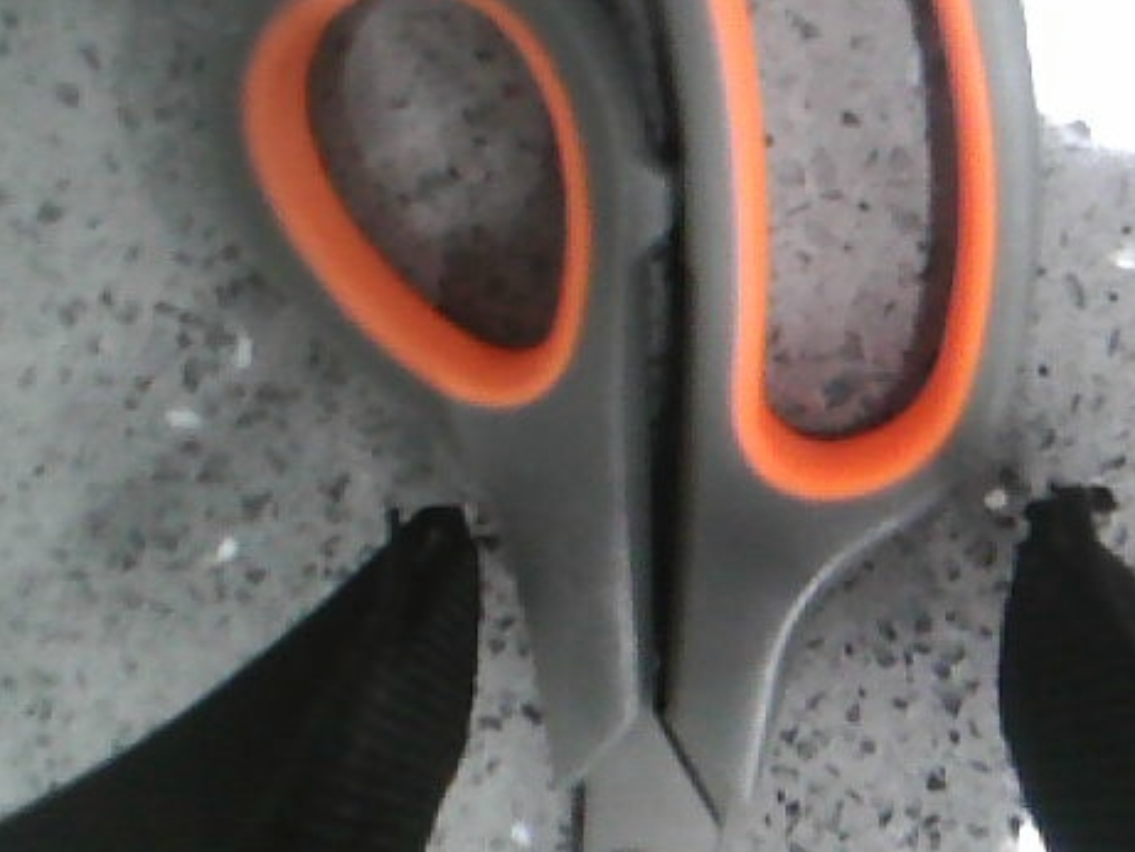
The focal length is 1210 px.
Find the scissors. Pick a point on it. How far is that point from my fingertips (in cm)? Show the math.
Where the fingertips would meet: pixel (743, 601), depth ≈ 11.6 cm
Scissors: pixel (661, 624), depth ≈ 13.1 cm
Forward = object depth - fingertip depth = 13.1 - 11.6 = 1.5 cm
Right of the fingertips ≈ -0.9 cm
Down from the fingertips ≈ 0.7 cm
Total distance = √(forward² + right² + down²) = √(1.5² + (-0.9)² + 0.7²) = 1.9 cm
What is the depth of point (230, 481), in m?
0.137
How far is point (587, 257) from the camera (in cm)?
11.8
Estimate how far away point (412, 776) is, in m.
0.093
